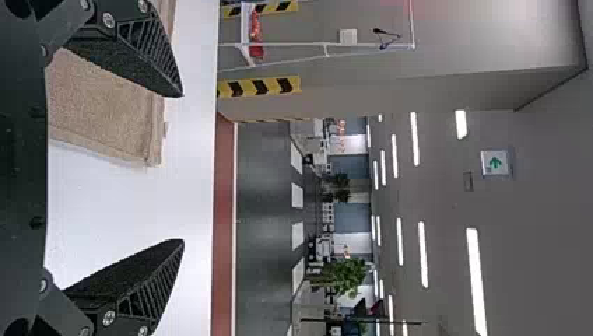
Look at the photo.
Question: Work out whether the spot at x=262, y=41 or the spot at x=235, y=289 is the more distant one. Answer in a sentence.
Answer: Looking at the spot at x=262, y=41 and the spot at x=235, y=289, the one further back is the spot at x=235, y=289.

Question: Is the spot at x=575, y=184 less than 3.9 m from the camera? Yes or no?
Answer: Yes

Question: how far apart the spot at x=437, y=163 and the spot at x=235, y=289
Answer in m. Round it. Answer in a sentence.
Answer: The segment joining the spot at x=437, y=163 and the spot at x=235, y=289 has a length of 3.8 m.

Question: Distance of the spot at x=230, y=32 from the lens, in m? Round it. Tell me briefly.
Answer: The camera depth at the spot at x=230, y=32 is 2.4 m.

Question: Which is the closer of the two, the spot at x=435, y=230 or the spot at x=253, y=98? Answer in a sentence.
Answer: Between the spot at x=435, y=230 and the spot at x=253, y=98, the one more in the foreground is the spot at x=253, y=98.

